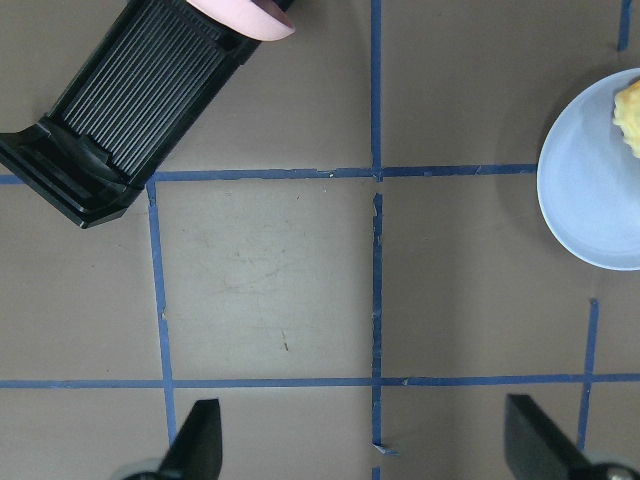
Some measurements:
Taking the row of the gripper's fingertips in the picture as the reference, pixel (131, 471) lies below it.
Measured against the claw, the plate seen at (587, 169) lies right.
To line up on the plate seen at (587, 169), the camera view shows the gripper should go up.
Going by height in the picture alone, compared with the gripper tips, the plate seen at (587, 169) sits higher.
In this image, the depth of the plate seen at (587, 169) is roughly 480 mm.
